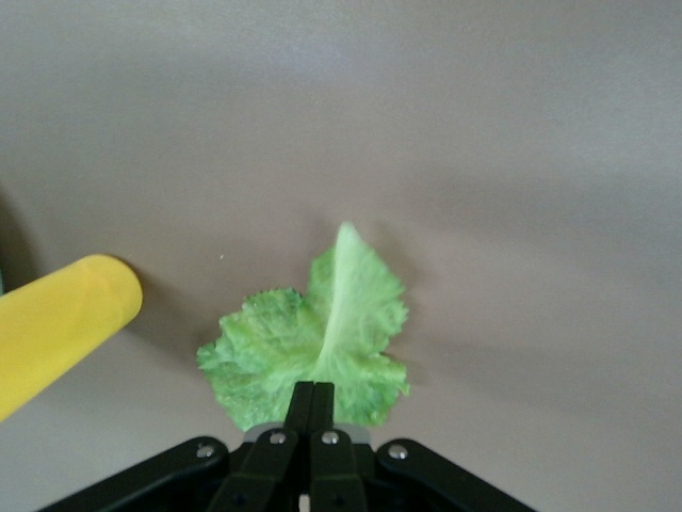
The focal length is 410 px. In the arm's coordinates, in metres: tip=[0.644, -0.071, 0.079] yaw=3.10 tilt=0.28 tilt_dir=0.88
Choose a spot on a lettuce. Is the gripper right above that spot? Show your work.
Lettuce: at (327, 335)
Going straight down, the gripper lands at: (339, 339)
Offset right in the image ~ -0.006 m
Offset up in the image ~ 0.002 m
Image right, in the arm's axes = (cos(yaw), sin(yaw)) = (cos(3.10), sin(3.10)) = (-0.999, 0.042)
Image up, in the arm's axes = (-sin(yaw), cos(yaw)) = (-0.042, -0.999)
Move = offset right * image right + offset up * image up = -0.006 * (-0.999, 0.042) + 0.002 * (-0.042, -0.999) = (0.006, -0.002) m
Target = tip + move = (0.644, -0.071) + (0.006, -0.002) = (0.650, -0.073) m
Length of the move = sqrt(0.006**2 + (-0.002)**2) = 0.006 m
Lined up (within 0.02 m)? 0.006 < 0.02, so yes
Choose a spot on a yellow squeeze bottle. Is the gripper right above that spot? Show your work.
Yellow squeeze bottle: at (55, 319)
Going straight down, the gripper lands at: (339, 339)
Offset right in the image ~ -0.133 m
Offset up in the image ~ 0.018 m
Image right, in the arm's axes = (cos(yaw), sin(yaw)) = (cos(3.10), sin(3.10)) = (-0.999, 0.042)
Image up, in the arm's axes = (-sin(yaw), cos(yaw)) = (-0.042, -0.999)
Move = offset right * image right + offset up * image up = -0.133 * (-0.999, 0.042) + 0.018 * (-0.042, -0.999) = (0.132, -0.024) m
Target = tip + move = (0.644, -0.071) + (0.132, -0.024) = (0.776, -0.095) m
Length of the move = sqrt(0.132**2 + (-0.024)**2) = 0.134 m
Lined up (within 0.02 m)? 0.134 >= 0.02, so no
